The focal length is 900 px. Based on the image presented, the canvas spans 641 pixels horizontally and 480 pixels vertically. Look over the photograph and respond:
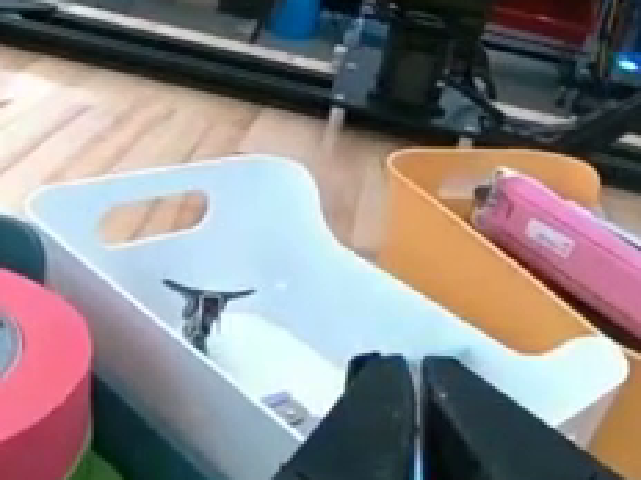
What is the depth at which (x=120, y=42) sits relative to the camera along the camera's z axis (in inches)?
30.72

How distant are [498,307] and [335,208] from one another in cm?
22.3

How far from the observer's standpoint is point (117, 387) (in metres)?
0.289

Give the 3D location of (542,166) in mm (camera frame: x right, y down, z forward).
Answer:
(126, -41, 502)

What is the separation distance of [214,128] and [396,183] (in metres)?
0.275

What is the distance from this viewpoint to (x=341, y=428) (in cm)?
8.4

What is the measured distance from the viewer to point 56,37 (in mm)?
753

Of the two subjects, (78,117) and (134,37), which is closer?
(78,117)

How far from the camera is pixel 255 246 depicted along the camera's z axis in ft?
1.380

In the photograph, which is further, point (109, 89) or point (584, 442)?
point (109, 89)

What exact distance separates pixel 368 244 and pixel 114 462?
0.283 m

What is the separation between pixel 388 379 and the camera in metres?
0.099

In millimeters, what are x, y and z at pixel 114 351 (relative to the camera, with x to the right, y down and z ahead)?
(-66, 36, 290)

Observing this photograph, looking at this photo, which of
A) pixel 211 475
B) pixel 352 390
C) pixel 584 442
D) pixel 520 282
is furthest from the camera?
pixel 520 282

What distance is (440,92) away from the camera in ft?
2.466

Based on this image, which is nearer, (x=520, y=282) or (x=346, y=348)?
(x=520, y=282)

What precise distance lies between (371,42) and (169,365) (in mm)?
606

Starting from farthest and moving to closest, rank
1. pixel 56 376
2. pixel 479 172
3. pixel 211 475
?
pixel 479 172
pixel 211 475
pixel 56 376

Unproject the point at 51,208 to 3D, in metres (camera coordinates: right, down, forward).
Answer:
(-0.100, -0.012, 0.334)

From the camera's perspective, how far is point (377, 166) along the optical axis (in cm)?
67.0

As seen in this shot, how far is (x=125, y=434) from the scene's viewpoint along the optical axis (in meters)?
0.287

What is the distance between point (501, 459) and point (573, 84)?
14.853 ft

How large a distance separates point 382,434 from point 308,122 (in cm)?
65.9
